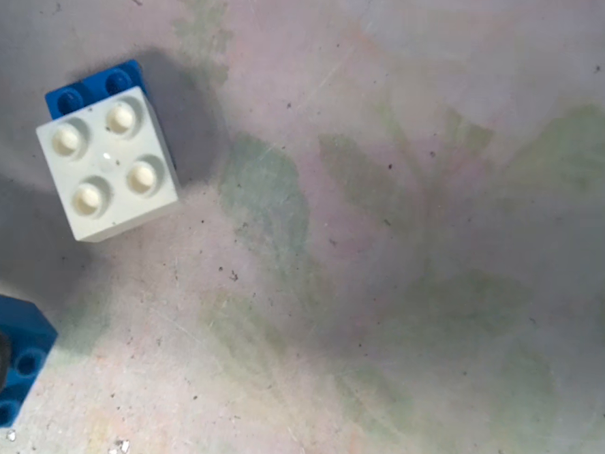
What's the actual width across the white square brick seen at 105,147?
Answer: 3.4 centimeters
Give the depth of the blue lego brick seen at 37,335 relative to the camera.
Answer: 13.2 centimeters
